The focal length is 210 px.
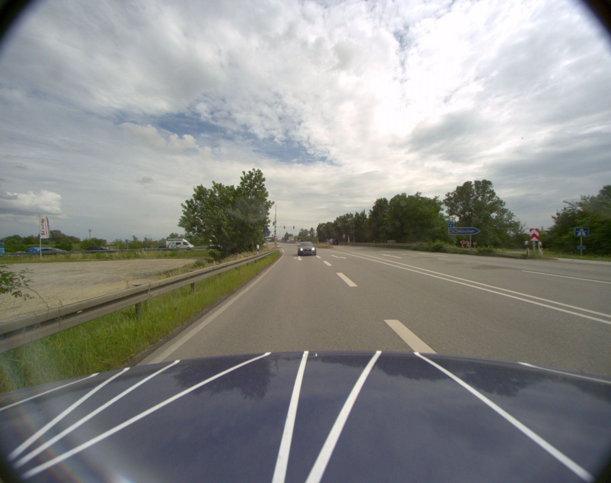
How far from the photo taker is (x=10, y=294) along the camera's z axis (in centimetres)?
194

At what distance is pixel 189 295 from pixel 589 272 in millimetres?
15095

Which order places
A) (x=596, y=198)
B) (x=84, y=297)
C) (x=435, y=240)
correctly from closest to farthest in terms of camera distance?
(x=84, y=297), (x=435, y=240), (x=596, y=198)

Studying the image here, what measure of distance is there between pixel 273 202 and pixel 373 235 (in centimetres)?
3070

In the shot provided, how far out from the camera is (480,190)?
51.7 meters

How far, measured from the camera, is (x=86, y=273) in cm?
2157

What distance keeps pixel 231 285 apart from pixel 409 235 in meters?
33.6

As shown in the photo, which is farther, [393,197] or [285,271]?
[393,197]

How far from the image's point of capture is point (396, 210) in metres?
31.7

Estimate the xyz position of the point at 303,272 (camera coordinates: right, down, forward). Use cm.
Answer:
(-19, 151, 1119)

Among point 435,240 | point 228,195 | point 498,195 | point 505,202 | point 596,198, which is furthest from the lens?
point 498,195

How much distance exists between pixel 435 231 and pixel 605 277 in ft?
63.0

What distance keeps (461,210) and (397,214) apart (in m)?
36.4

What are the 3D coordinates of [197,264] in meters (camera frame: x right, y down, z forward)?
(-13.29, 2.56, 26.14)

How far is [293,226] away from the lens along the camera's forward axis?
73.5m

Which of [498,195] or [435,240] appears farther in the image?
[498,195]

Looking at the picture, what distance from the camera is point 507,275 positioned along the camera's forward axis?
8.77 meters

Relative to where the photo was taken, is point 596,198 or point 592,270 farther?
point 596,198

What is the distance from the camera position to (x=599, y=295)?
566 cm

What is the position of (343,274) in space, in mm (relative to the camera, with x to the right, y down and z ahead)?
(1724, 1440, 10185)

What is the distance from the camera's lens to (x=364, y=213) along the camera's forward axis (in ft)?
179

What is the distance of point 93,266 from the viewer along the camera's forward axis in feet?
90.2

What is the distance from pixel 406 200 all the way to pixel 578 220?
2333 centimetres
